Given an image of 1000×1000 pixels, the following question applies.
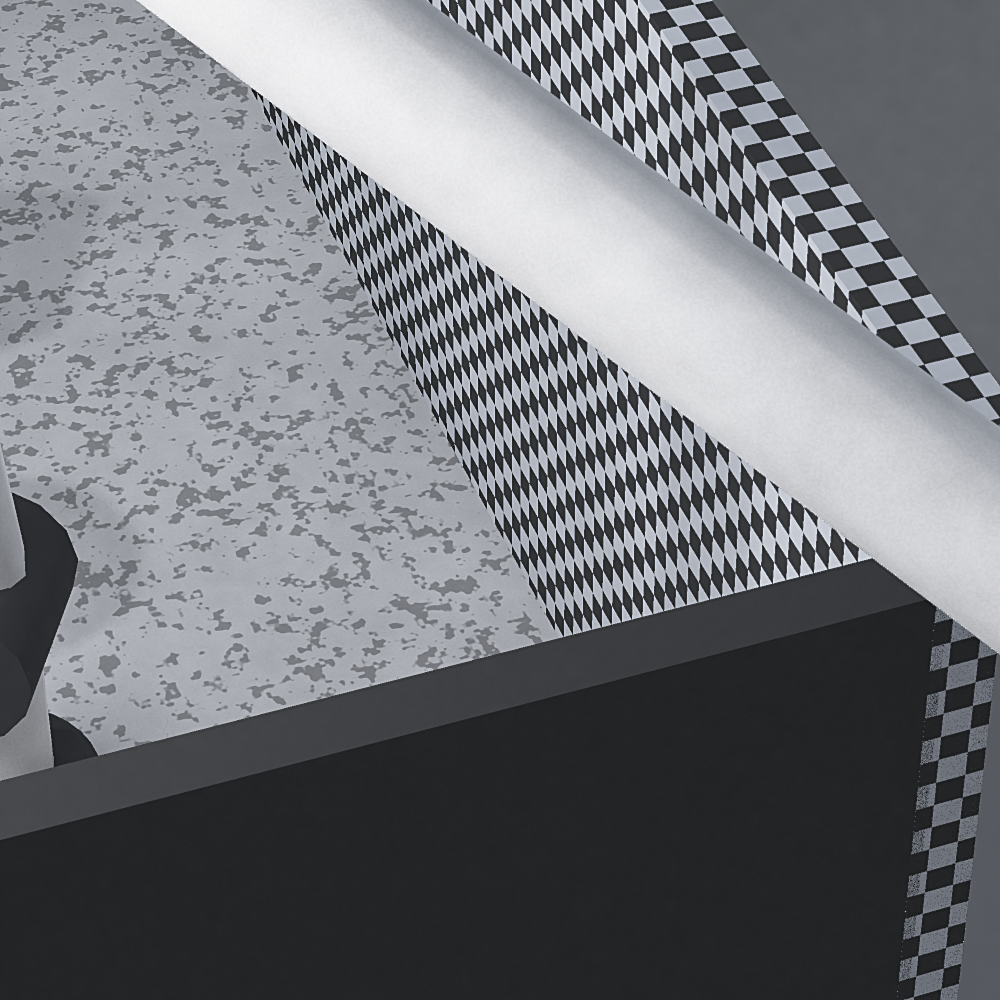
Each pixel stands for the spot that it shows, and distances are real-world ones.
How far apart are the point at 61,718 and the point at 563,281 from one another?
42.7cm

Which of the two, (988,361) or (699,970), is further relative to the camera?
(988,361)

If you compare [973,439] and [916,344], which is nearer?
[973,439]

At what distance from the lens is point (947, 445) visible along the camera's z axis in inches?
34.93

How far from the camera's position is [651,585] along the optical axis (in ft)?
4.060

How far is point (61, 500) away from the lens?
4.645 ft

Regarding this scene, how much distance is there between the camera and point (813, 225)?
1.031 meters

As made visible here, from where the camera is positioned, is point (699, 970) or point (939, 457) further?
point (699, 970)

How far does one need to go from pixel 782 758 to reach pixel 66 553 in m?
0.300

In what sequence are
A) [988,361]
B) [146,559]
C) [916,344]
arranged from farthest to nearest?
[988,361], [146,559], [916,344]

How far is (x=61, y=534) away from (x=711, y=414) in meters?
0.370

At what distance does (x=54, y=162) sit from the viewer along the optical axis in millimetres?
1579

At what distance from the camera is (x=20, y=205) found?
61.26 inches

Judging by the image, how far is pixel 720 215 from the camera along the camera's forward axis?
109.1 centimetres

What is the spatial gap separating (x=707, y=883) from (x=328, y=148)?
0.548m

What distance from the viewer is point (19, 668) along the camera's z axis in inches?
46.41

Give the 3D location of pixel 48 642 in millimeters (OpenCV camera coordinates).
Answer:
(-143, 45, 1202)

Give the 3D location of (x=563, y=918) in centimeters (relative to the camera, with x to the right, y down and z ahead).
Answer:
(1.7, 11.4, 102.7)

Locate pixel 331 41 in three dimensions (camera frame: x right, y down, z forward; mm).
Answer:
(-41, -111, 918)

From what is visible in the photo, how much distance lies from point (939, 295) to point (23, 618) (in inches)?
59.56

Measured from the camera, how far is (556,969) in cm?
104.0

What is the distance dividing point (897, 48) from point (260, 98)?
1.316m

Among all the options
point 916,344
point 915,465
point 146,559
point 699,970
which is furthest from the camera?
point 146,559
